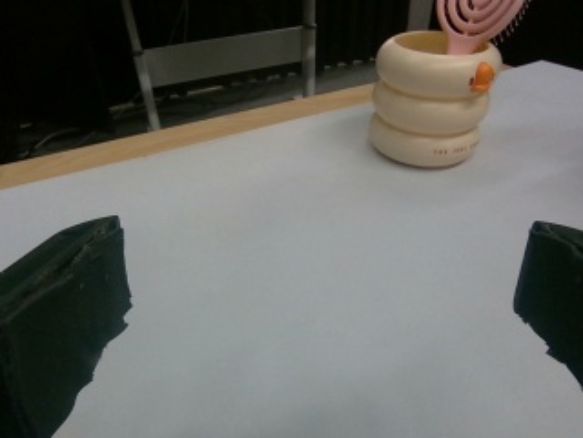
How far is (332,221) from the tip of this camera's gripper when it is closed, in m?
0.194

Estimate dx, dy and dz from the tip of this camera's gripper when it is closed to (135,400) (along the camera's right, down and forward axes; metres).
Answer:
(-0.086, 0.083, 0.082)

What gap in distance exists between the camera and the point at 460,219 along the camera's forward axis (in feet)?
1.002

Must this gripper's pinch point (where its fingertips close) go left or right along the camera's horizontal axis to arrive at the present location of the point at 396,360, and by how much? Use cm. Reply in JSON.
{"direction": "right", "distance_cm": 4.9}

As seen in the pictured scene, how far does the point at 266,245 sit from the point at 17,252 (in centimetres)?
18.2

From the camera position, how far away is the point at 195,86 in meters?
2.132

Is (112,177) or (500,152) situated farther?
(500,152)

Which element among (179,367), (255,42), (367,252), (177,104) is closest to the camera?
(179,367)

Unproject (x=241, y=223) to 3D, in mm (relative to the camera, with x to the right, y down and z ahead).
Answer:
(-39, 4, 306)

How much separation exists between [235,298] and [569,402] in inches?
7.19

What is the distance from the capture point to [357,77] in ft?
7.858

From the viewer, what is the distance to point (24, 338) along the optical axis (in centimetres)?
5.7

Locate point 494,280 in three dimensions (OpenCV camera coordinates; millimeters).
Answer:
(131, 39, 257)

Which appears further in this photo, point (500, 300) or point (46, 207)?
point (46, 207)

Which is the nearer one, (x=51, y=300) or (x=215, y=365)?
(x=51, y=300)

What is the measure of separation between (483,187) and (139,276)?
0.285m

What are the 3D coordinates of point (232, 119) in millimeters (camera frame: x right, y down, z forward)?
(-76, -127, 505)

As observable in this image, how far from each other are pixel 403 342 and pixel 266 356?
76mm

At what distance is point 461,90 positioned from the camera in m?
0.312

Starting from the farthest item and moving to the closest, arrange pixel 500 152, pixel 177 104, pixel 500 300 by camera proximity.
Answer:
pixel 177 104, pixel 500 152, pixel 500 300

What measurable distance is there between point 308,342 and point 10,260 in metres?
0.220

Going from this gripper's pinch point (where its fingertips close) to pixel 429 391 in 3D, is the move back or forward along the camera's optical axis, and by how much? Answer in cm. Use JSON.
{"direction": "forward", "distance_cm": 8.5}

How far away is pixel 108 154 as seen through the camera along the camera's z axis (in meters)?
0.438

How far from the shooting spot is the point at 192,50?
161.6 cm

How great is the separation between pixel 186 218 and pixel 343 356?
16.6 cm

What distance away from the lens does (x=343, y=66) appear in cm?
249.5

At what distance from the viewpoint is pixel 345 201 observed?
32.6 cm
